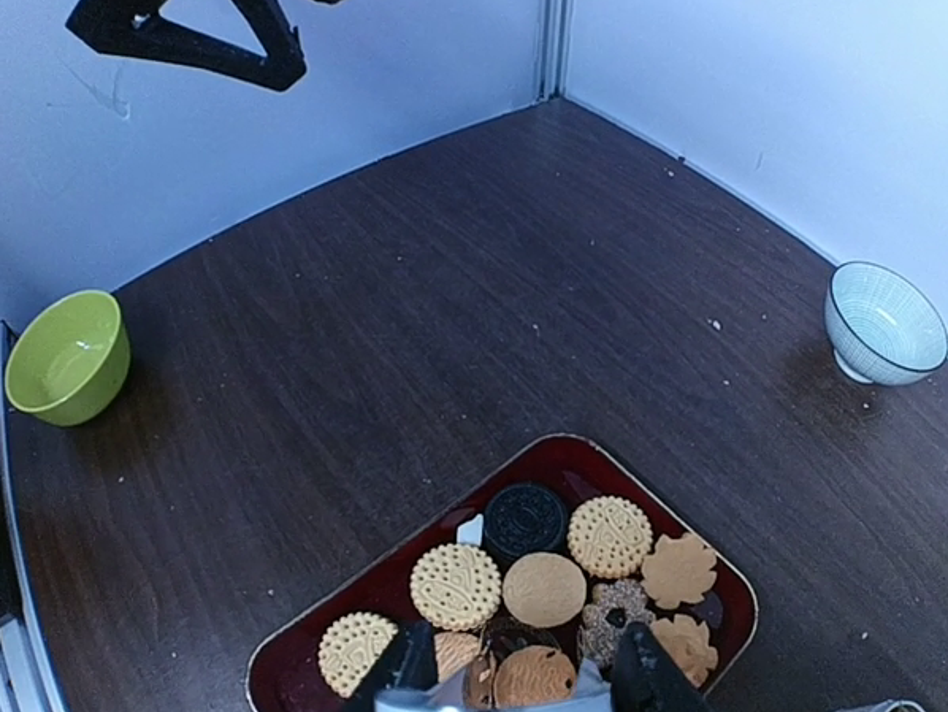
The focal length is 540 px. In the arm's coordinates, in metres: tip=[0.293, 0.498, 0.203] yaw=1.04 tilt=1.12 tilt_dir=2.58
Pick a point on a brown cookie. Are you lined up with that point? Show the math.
Brown cookie: pixel (544, 584)
Spot straight below the gripper: (508, 703)
Gap right in the image ≈ 0.019 m
Gap up in the image ≈ 0.063 m
Image right, in the arm's axes = (cos(yaw), sin(yaw)) = (cos(1.04), sin(1.04)) = (0.506, 0.862)
Image up, in the arm's axes = (-sin(yaw), cos(yaw)) = (-0.862, 0.506)
Move = gap right · image right + gap up · image up = 0.019 · (0.506, 0.862) + 0.063 · (-0.862, 0.506) = (-0.045, 0.048) m
New position = tip + move = (0.293, 0.498) + (-0.045, 0.048) = (0.248, 0.546) m
Length of the move = √((-0.045)² + 0.048²) = 0.066 m
Lined up (within 0.02 m)? 0.066 ≥ 0.02, so no
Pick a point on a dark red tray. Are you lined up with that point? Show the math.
Dark red tray: pixel (294, 703)
Spot straight below the gripper: (508, 703)
Gap right in the image ≈ -0.111 m
Gap up in the image ≈ -0.008 m
Image right, in the arm's axes = (cos(yaw), sin(yaw)) = (cos(1.04), sin(1.04)) = (0.506, 0.862)
Image up, in the arm's axes = (-sin(yaw), cos(yaw)) = (-0.862, 0.506)
Move = gap right · image right + gap up · image up = -0.111 · (0.506, 0.862) + (-0.008) · (-0.862, 0.506) = (-0.049, -0.100) m
New position = tip + move = (0.293, 0.498) + (-0.049, -0.100) = (0.244, 0.398) m
Length of the move = √((-0.049)² + (-0.100)²) = 0.111 m
Lined up (within 0.02 m)? 0.111 ≥ 0.02, so no
